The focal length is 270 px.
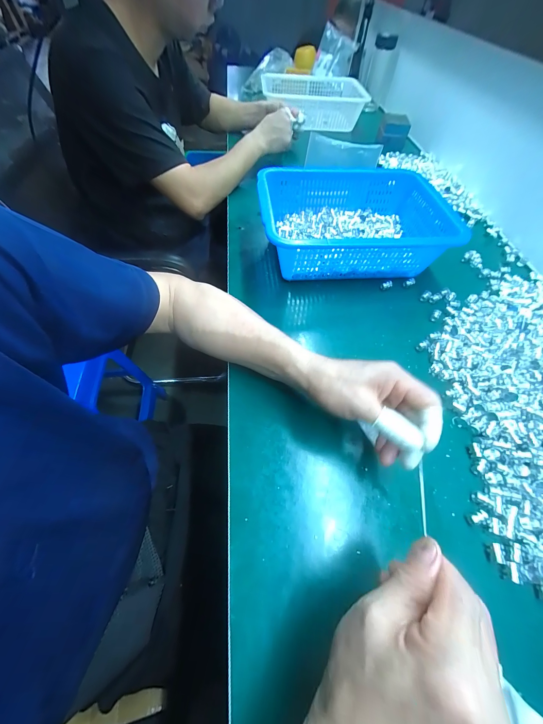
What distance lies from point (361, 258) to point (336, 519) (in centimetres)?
35.8

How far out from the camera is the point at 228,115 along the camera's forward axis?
77.7 cm

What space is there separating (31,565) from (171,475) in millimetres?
268

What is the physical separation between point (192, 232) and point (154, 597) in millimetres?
777

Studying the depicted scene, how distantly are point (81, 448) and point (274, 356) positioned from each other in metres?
0.21

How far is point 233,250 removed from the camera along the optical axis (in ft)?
1.71

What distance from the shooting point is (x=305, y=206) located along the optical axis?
1.764 feet

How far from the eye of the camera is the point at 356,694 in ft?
0.48

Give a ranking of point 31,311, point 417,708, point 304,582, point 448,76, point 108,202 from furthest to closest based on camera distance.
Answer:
point 448,76 > point 108,202 > point 304,582 > point 31,311 > point 417,708

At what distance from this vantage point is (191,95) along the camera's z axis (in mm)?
731

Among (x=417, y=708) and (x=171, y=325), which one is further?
(x=171, y=325)

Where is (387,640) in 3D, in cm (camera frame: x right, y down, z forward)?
(6.7, 15.9, 15.6)

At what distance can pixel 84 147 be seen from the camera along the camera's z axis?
1.981ft

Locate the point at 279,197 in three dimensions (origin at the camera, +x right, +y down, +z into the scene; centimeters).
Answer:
(1.6, -31.9, 52.7)

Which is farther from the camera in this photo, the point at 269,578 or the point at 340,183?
the point at 340,183

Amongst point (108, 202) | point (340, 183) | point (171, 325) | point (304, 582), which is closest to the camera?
point (304, 582)

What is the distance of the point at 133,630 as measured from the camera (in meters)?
0.33

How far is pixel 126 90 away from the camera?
0.50 metres

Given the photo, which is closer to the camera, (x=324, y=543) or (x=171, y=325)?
(x=324, y=543)

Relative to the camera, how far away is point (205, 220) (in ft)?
2.61

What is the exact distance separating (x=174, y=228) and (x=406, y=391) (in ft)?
2.36

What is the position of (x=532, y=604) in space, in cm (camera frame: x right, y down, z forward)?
(23.4, 21.7, 24.4)

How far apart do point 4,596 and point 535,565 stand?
42.8 cm
